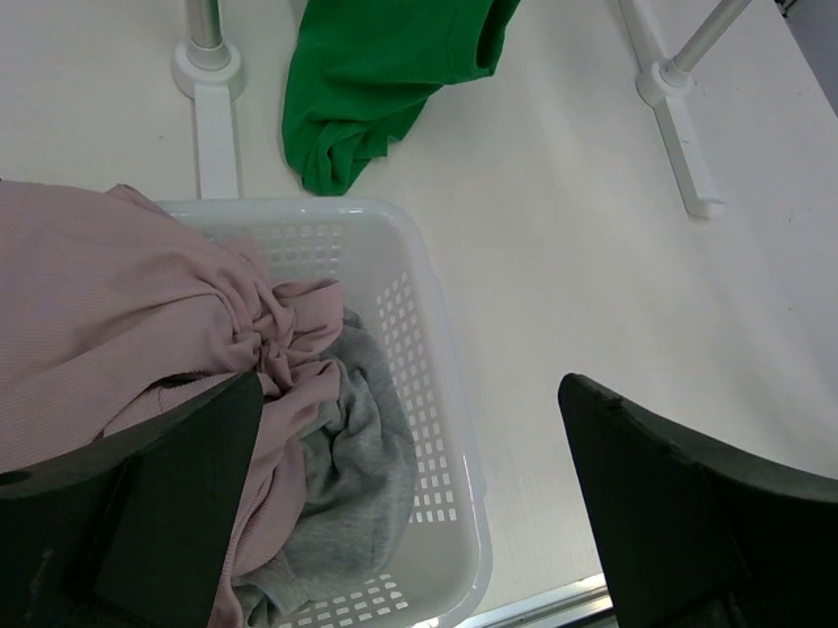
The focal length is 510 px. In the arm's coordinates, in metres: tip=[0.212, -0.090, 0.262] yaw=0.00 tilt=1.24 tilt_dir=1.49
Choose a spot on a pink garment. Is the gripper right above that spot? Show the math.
Pink garment: pixel (121, 300)
Spot straight below the gripper: (342, 453)
Offset right in the picture ~ -0.114 m
Offset up in the picture ~ 0.054 m
Picture right, in the arm's axes = (cos(yaw), sin(yaw)) = (cos(0.00), sin(0.00)) = (1.000, 0.000)
Picture up, in the arm's axes = (-sin(yaw), cos(yaw)) = (0.000, 1.000)
Move = offset right * picture right + offset up * picture up = -0.114 * (1.000, 0.000) + 0.054 * (0.000, 1.000) = (-0.114, 0.054) m
Target = tip + move = (0.212, -0.090) + (-0.114, 0.054) = (0.098, -0.036) m
Distance to move = sqrt((-0.114)**2 + 0.054**2) = 0.126 m
Lined up (within 0.02 m)? 0.126 >= 0.02, so no
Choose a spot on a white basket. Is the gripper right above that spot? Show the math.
White basket: pixel (362, 242)
Spot straight below the gripper: (342, 453)
Offset right in the picture ~ 0.003 m
Offset up in the picture ~ 0.143 m
Picture right, in the arm's axes = (cos(yaw), sin(yaw)) = (cos(0.00), sin(0.00)) = (1.000, 0.000)
Picture up, in the arm's axes = (-sin(yaw), cos(yaw)) = (0.000, 1.000)
Move = offset right * picture right + offset up * picture up = 0.003 * (1.000, 0.000) + 0.143 * (0.000, 1.000) = (0.003, 0.143) m
Target = tip + move = (0.212, -0.090) + (0.003, 0.143) = (0.215, 0.053) m
Distance to move = sqrt(0.003**2 + 0.143**2) = 0.143 m
Lined up (within 0.02 m)? 0.143 >= 0.02, so no
